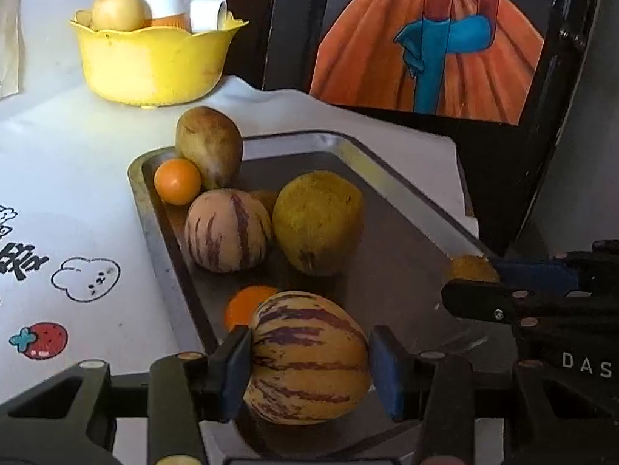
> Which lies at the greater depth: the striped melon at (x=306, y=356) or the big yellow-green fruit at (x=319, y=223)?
the big yellow-green fruit
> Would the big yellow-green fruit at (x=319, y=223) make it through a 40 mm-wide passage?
no
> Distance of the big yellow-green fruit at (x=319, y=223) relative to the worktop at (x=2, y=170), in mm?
282 mm
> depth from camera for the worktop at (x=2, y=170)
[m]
0.32 m
